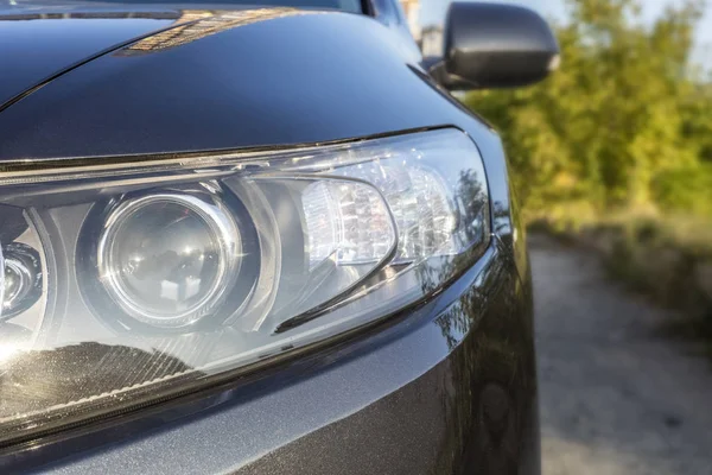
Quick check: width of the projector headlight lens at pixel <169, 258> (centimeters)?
7.9
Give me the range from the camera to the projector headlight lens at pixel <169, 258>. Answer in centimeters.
66.6
